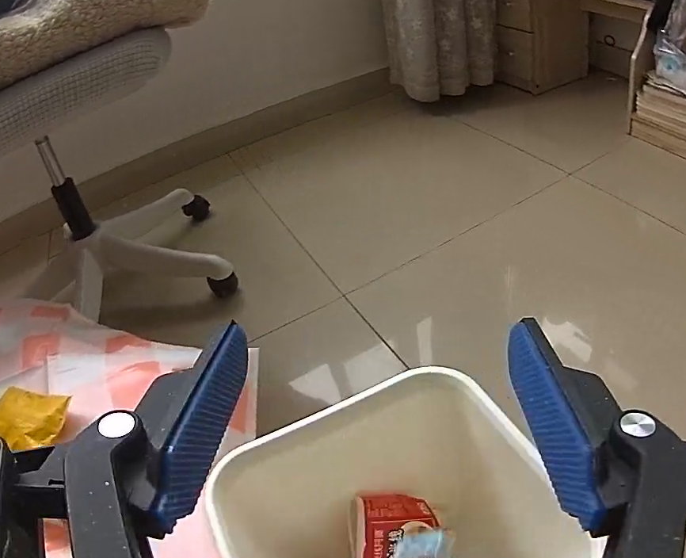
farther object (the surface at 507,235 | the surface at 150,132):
The surface at 150,132
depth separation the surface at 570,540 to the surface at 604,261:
0.509 m
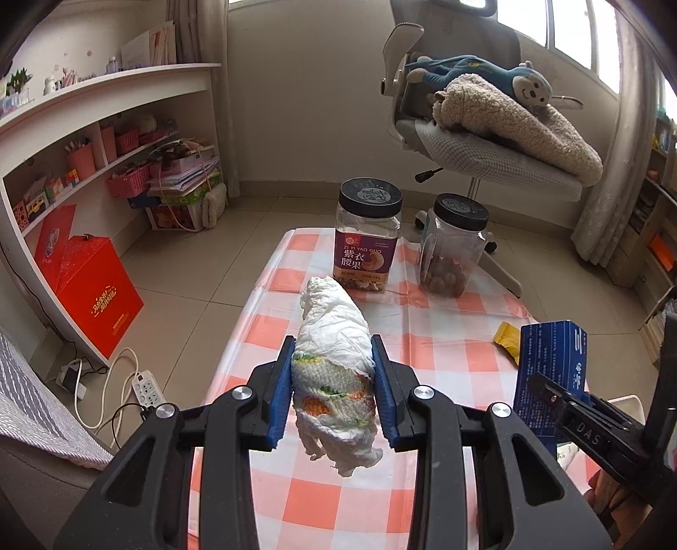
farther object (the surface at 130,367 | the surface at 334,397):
The surface at 130,367
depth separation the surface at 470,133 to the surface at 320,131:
0.650 m
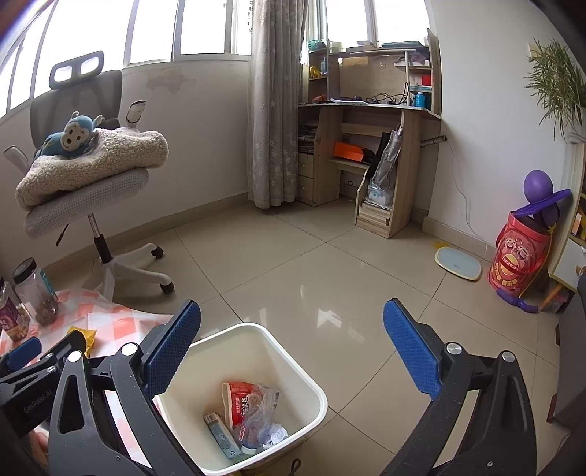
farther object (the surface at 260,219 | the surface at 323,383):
The surface at 260,219
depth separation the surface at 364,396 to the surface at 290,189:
1.017 m
